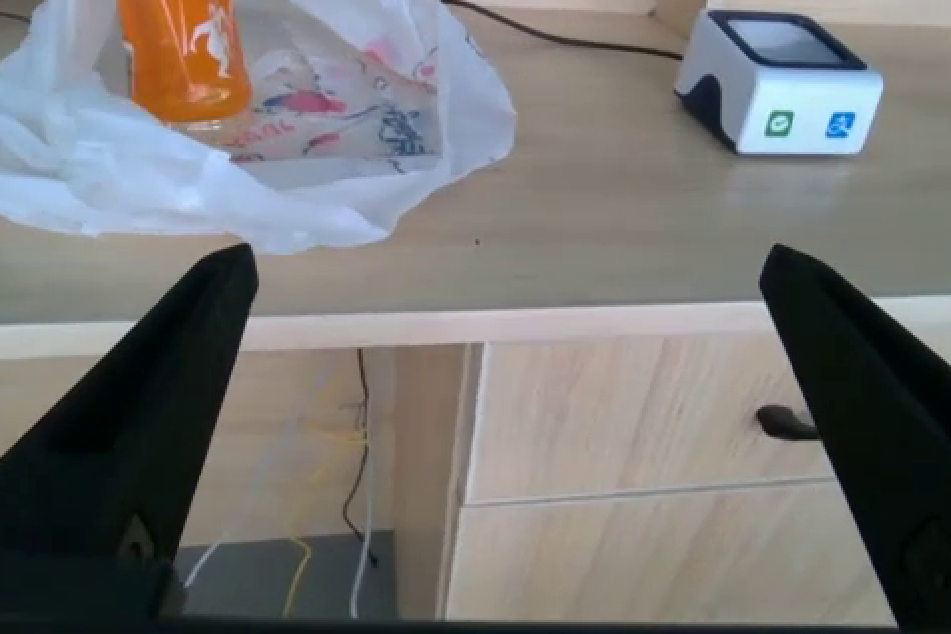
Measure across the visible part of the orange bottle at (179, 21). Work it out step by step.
Actual size ≈ 6.0 cm
Endpoints: (125, 31), (233, 12)
Size in pixels = √((233 - 125)² + (31 - 12)²) = 110 px
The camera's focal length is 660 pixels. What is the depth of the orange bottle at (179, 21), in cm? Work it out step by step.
Depth = focal length × actual size / size in pixels = 660 × 6.0 / 110 = 36.0 cm
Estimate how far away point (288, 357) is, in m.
0.926
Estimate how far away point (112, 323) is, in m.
0.268
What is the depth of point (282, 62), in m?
0.491
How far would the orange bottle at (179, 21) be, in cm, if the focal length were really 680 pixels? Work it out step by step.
Depth = focal length × actual size / size in pixels = 680 × 6.0 / 110 = 37.1 cm
